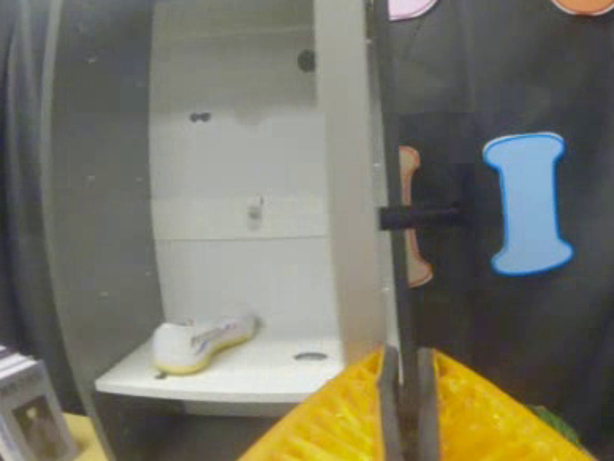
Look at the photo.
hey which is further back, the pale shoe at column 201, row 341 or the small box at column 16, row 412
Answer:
the small box
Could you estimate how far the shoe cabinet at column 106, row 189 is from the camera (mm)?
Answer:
650 millimetres
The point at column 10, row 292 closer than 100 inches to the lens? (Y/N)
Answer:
Y
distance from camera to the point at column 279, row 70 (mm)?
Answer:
797 millimetres
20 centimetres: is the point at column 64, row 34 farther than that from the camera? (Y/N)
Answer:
Y
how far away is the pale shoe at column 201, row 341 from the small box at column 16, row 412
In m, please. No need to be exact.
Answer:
0.43 metres
